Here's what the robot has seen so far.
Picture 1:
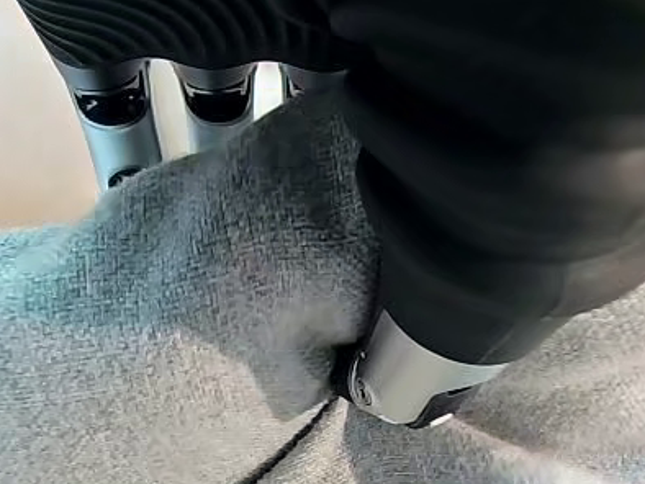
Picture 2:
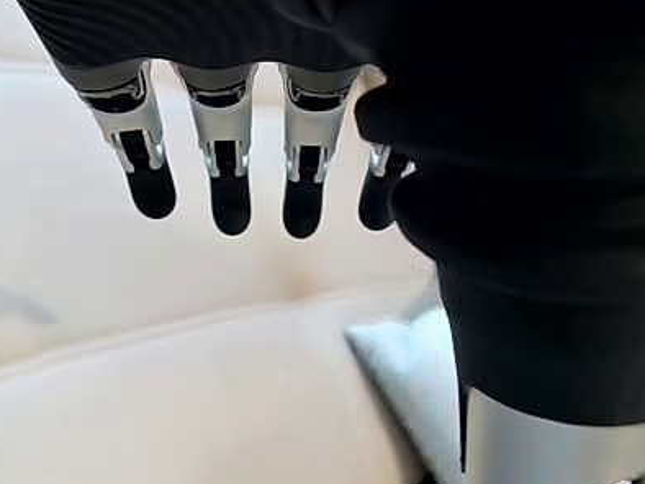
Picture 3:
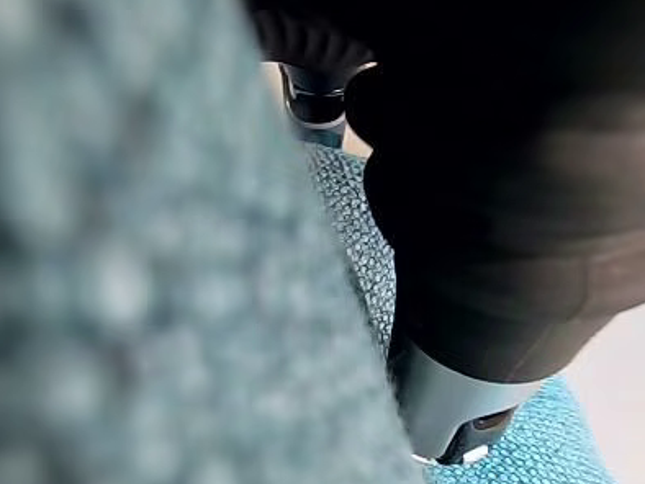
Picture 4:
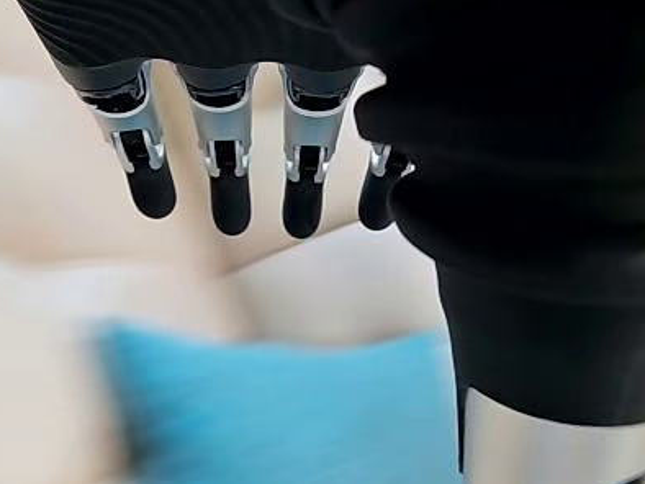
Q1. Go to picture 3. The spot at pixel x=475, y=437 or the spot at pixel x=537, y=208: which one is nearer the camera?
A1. The spot at pixel x=537, y=208.

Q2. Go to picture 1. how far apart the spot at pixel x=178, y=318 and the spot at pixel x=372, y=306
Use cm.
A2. 3.0 cm

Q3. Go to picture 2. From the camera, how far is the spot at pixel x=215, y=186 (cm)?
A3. It's roughly 19.4 cm from the lens.

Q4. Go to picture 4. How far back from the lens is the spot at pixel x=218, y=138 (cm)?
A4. I'd say 17.0 cm.

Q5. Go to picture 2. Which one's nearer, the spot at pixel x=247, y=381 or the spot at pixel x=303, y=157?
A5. Looks like the spot at pixel x=303, y=157.

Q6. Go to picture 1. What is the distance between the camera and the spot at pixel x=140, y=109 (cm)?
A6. Around 13.2 cm.

